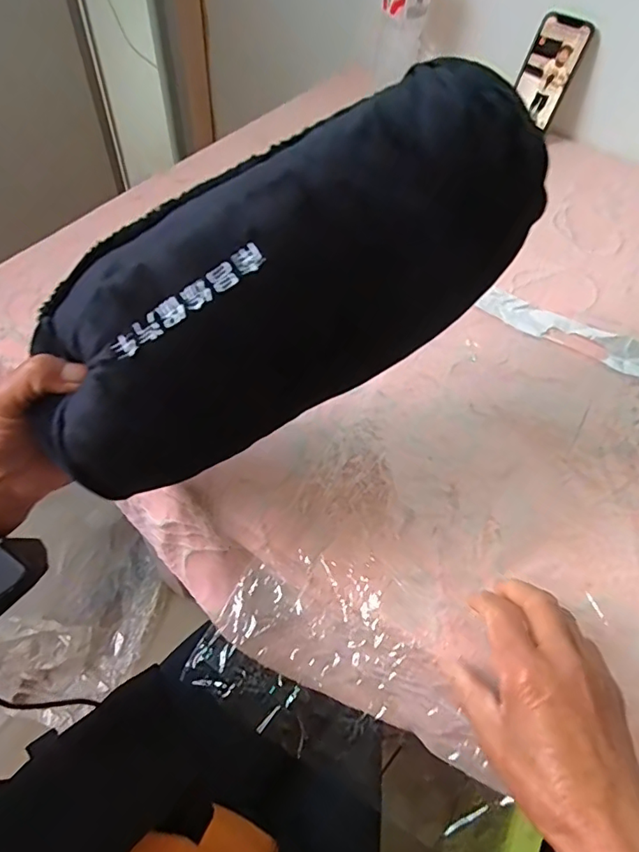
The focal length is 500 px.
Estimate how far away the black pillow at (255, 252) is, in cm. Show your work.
Edge pixels: (32, 425), (543, 137)
True span ~ 33.6 cm
Apparent span = sqrt((543 - 32)**2 + (425 - 137)**2) = 587 px
Depth = focal length * true span / apparent span = 500 * 33.6 / 587 = 28.6 cm
